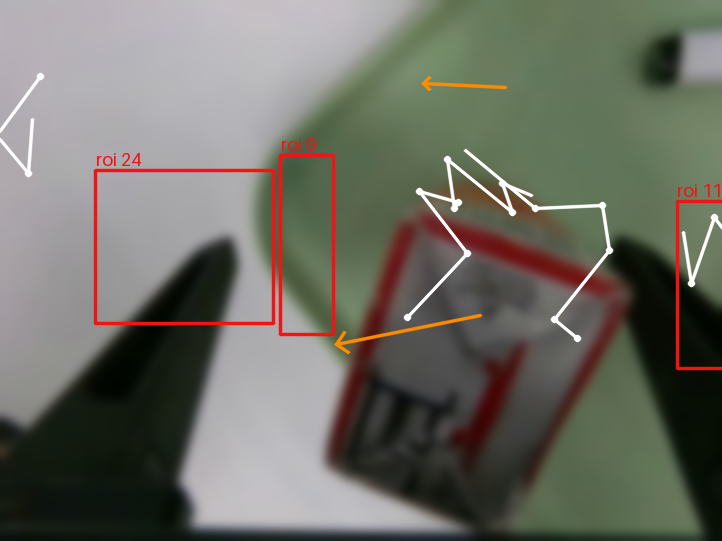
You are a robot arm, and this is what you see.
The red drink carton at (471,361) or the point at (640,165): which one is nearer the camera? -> the red drink carton at (471,361)
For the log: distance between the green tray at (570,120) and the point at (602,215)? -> 3cm
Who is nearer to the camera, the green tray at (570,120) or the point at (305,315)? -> the green tray at (570,120)
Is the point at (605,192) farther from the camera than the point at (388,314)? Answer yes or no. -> yes
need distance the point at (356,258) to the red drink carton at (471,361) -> 10cm
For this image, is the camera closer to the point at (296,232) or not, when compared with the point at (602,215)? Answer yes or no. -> no
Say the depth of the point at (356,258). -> 17cm
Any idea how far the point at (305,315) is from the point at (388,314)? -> 10cm
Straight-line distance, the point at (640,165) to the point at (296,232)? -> 11cm
